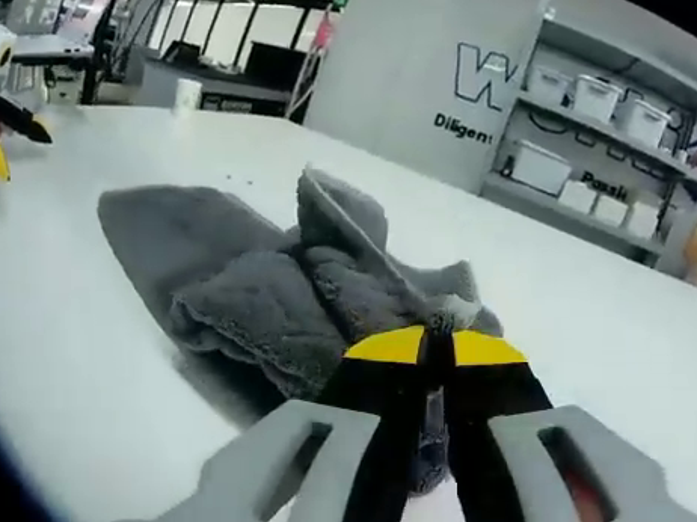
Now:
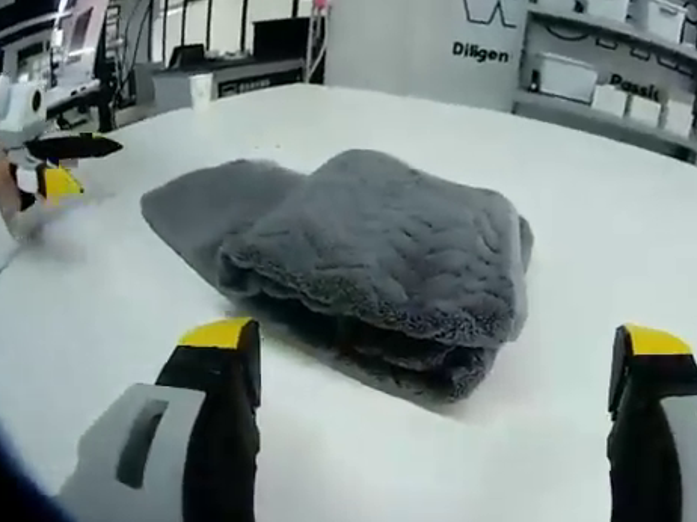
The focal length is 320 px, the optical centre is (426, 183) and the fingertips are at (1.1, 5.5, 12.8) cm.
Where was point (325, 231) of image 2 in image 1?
[298, 294]
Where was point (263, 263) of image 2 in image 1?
[224, 321]
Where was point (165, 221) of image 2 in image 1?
[120, 232]
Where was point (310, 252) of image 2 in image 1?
[280, 315]
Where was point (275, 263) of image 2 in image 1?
[238, 324]
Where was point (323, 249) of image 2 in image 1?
[295, 313]
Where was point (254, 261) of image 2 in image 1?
[214, 319]
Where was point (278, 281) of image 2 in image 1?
[240, 344]
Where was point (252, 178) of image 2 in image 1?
[219, 215]
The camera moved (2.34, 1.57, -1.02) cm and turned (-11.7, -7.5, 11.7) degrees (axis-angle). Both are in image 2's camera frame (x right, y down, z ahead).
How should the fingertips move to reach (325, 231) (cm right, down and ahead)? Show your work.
Same point in image 1: (298, 294)
Lens distortion: too large to triangulate
Estimated depth ~ 17.3 cm
Right of the camera ~ -5.7 cm
Down from the camera ~ 2.7 cm
From the fingertips = (right, down, depth) - fingertips = (-5.7, 2.7, 17.3) - (1.1, 5.5, 12.8) = (-6.8, -2.8, 4.5) cm
Between the fingers? no
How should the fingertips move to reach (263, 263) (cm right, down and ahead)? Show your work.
Same point in image 1: (224, 321)
Lens distortion: too large to triangulate
Estimated depth ~ 14.7 cm
Right of the camera ~ -8.5 cm
Down from the camera ~ 4.2 cm
From the fingertips = (right, down, depth) - fingertips = (-8.5, 4.2, 14.7) - (1.1, 5.5, 12.8) = (-9.6, -1.3, 1.9) cm
Between the fingers? no
